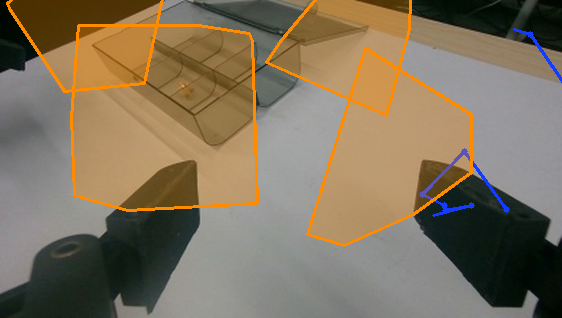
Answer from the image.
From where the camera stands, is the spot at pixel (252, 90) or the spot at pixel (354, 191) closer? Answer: spot at pixel (354, 191)
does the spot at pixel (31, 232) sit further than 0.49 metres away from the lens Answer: nope
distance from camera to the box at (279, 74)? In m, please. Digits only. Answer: 0.259
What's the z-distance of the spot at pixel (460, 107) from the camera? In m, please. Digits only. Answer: 0.249
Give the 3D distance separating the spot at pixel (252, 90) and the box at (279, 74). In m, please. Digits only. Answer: 0.033
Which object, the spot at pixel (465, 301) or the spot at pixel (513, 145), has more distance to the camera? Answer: spot at pixel (513, 145)
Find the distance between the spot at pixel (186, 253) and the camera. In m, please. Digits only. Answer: 0.191
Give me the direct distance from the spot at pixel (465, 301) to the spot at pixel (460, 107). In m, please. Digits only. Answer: 0.163
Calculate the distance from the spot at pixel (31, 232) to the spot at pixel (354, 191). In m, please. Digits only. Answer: 0.242
